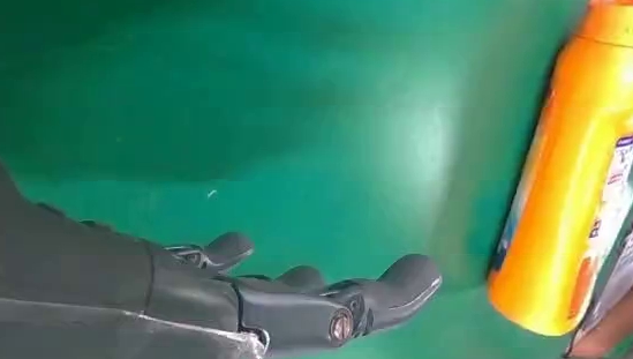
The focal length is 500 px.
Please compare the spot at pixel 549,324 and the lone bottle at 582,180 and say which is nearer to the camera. The lone bottle at 582,180.
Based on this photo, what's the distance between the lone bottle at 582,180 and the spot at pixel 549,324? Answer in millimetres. 131 mm.
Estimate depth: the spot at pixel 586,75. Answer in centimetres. 34.2 cm.
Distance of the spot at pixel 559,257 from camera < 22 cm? No.
